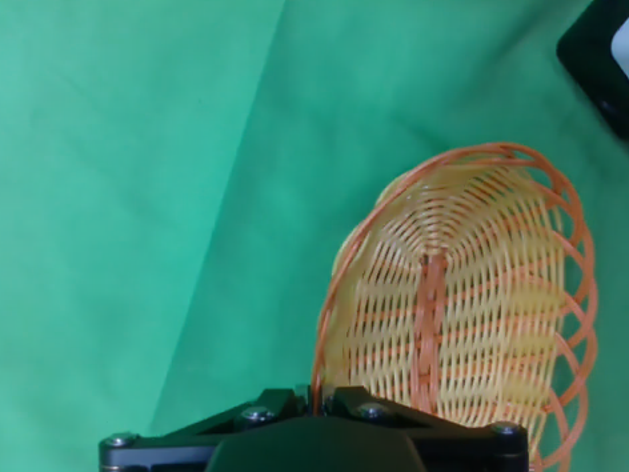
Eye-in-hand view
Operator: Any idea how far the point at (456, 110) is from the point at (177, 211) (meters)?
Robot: approx 0.14 m
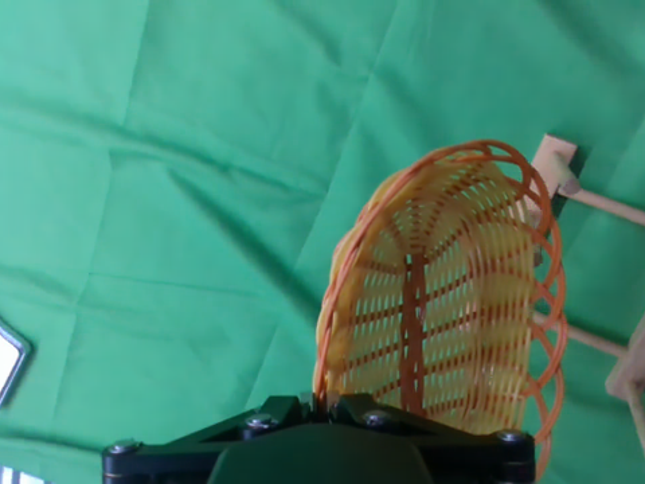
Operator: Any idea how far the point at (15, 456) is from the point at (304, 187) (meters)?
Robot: approx 0.46 m
